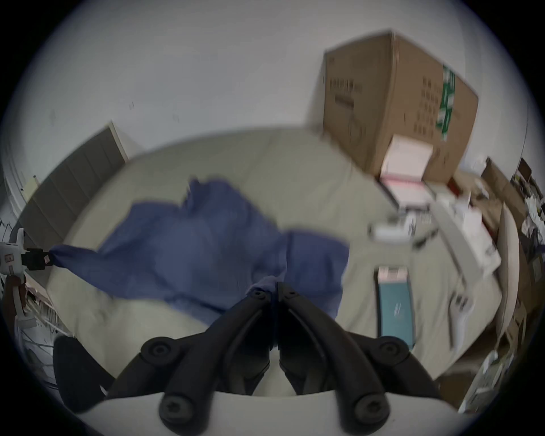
**Tell me the distance from the viewpoint to point (x=202, y=147). [m]**
0.725 metres

**Depth estimate for point (x=232, y=86), please. [m]**
0.693 metres

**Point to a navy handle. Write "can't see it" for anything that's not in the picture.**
can't see it

